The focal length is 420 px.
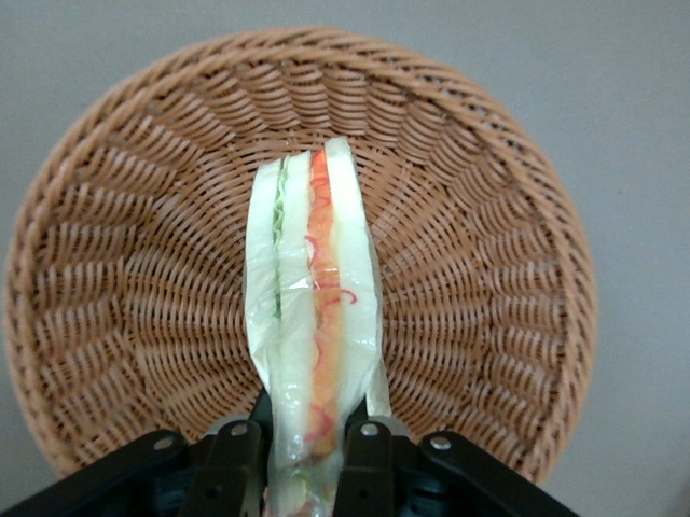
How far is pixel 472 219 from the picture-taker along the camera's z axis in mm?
237

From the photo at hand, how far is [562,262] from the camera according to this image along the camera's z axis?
19.7 cm

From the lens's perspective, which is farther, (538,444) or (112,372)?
(112,372)

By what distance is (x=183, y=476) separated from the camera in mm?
106

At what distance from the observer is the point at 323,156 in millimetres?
183

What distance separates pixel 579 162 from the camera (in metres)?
0.25

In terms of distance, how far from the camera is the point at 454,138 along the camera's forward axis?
0.20 m

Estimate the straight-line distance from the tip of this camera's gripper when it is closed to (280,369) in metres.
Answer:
0.03

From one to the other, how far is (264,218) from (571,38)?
0.680 ft

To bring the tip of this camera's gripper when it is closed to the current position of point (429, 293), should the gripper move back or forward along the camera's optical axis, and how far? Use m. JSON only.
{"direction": "forward", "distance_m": 0.078}

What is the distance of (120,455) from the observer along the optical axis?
0.10m

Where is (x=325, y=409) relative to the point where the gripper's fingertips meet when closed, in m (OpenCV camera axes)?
(0.005, -0.005, -0.029)

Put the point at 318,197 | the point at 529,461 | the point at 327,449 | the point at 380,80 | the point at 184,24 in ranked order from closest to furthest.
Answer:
1. the point at 327,449
2. the point at 318,197
3. the point at 380,80
4. the point at 529,461
5. the point at 184,24

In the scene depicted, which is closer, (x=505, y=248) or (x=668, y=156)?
(x=505, y=248)

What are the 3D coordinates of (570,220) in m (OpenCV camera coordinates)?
(0.104, -0.021, 0.194)

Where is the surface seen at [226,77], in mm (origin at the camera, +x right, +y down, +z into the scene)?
(-56, -87, 194)

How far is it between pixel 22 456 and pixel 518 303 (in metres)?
0.33

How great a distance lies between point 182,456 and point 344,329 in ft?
0.21

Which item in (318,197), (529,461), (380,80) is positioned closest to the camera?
(318,197)

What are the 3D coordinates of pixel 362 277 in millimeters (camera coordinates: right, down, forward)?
(6, 5, 156)

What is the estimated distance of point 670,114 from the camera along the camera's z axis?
244 millimetres

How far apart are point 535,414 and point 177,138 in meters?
0.23

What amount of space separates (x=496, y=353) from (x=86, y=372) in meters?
0.23

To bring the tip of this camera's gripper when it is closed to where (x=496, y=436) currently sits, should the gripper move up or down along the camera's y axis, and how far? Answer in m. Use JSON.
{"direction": "down", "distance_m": 0.044}

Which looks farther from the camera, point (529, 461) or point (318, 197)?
point (529, 461)

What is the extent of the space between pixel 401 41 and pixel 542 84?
0.09m

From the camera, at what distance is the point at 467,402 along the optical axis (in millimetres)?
254
